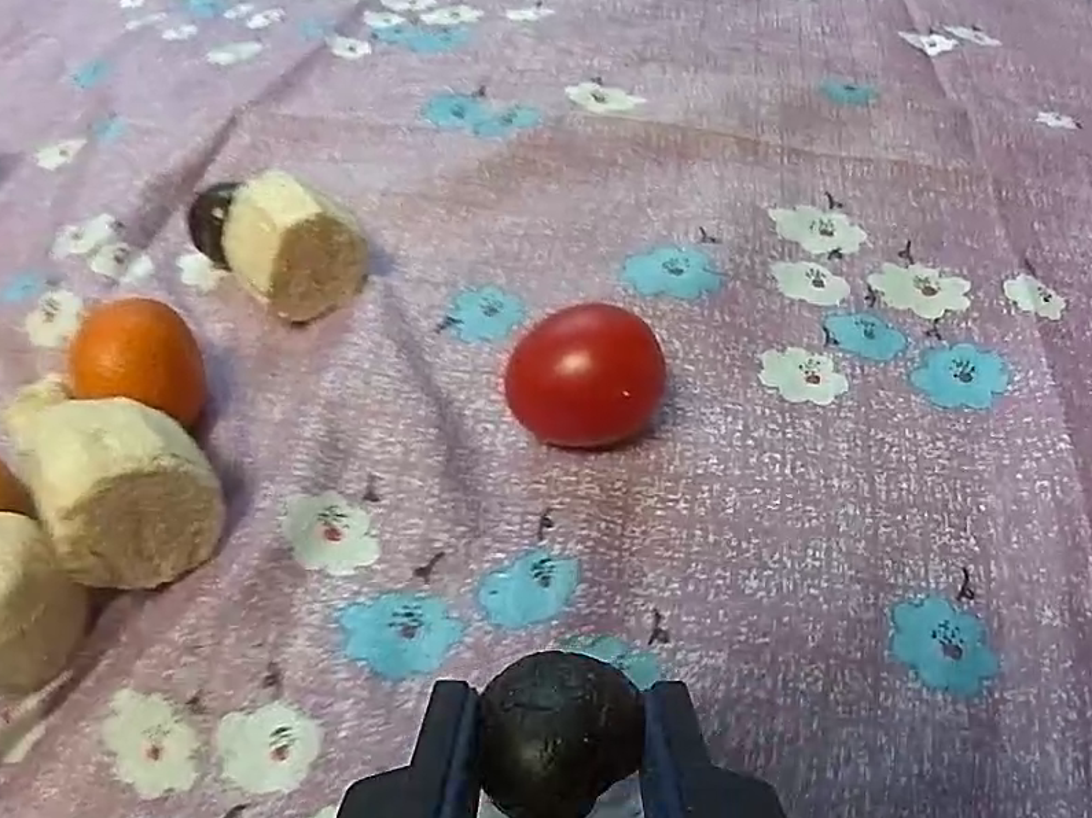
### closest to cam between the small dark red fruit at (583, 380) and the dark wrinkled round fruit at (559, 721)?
The dark wrinkled round fruit

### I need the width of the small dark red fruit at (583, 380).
3.2 cm

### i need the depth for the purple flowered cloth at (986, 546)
15.7 cm

